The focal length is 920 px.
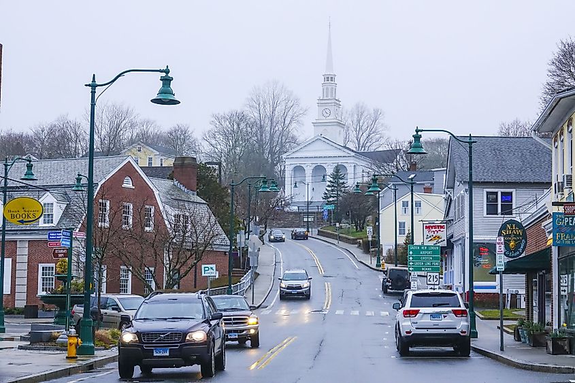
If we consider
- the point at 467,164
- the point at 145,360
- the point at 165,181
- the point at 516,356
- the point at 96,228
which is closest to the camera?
the point at 145,360

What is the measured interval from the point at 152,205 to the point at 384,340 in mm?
28167

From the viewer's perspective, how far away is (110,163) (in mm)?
55969

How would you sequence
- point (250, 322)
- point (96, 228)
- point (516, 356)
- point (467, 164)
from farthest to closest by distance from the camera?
1. point (467, 164)
2. point (96, 228)
3. point (250, 322)
4. point (516, 356)

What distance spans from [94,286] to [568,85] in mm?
30690

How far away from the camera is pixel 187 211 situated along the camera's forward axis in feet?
185

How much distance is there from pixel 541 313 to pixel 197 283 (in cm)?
3568

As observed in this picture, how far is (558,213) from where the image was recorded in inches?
935

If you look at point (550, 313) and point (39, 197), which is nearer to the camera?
point (550, 313)

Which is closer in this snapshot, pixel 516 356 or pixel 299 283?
pixel 516 356

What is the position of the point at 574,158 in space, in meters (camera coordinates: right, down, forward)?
(7.92, -0.92, 25.25)

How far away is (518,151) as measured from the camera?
55594mm

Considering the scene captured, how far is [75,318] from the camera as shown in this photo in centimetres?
3525

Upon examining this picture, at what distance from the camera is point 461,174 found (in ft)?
183

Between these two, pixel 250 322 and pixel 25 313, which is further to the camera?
pixel 25 313

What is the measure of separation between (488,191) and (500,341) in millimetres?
26816

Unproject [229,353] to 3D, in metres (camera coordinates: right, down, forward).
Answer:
(-1.73, 4.84, 27.34)

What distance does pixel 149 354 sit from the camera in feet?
61.9

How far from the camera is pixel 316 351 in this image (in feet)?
90.4

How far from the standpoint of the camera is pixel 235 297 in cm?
3120

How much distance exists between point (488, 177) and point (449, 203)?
11441 mm

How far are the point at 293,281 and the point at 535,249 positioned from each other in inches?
1201

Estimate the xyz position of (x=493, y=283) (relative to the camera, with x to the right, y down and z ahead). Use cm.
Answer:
(1245, 555, 5525)
